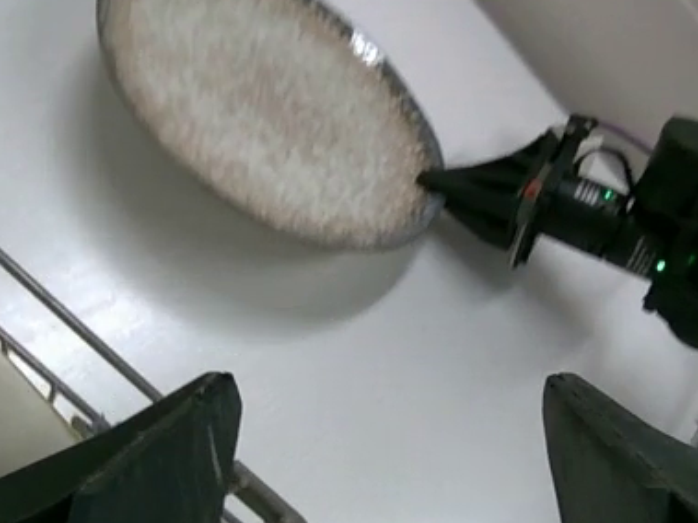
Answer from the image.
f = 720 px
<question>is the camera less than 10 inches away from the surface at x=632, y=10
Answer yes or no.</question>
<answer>no</answer>
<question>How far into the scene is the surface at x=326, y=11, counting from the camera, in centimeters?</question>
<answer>around 58 centimeters</answer>
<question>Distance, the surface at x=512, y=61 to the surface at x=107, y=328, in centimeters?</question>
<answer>around 48 centimeters</answer>
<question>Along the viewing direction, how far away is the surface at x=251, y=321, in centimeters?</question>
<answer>around 49 centimeters</answer>
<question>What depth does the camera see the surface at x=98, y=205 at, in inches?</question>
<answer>around 19 inches</answer>
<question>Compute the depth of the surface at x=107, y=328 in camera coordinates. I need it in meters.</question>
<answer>around 0.45 meters</answer>
